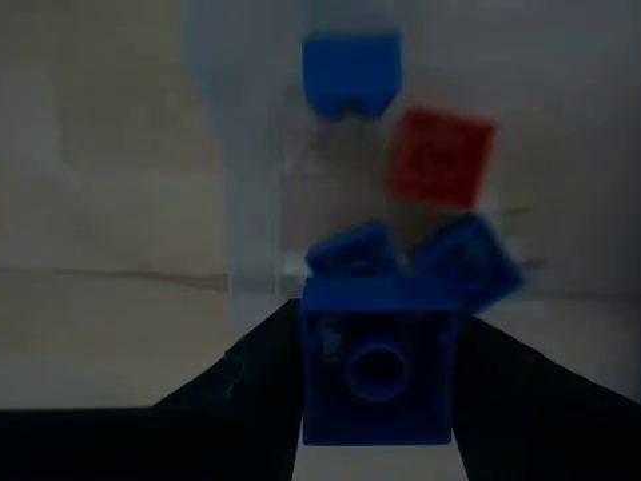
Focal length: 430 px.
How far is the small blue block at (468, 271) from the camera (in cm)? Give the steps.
Real size ≈ 3.5 cm
Edge pixels: (442, 232), (491, 305)
Apparent size = √((491 − 442)² + (305 − 232)²) = 88 px
Depth = focal length × real size / apparent size = 430 × 3.5 / 88 = 17.1 cm
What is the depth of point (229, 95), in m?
0.18
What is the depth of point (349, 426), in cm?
8.8
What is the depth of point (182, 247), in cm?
19.3
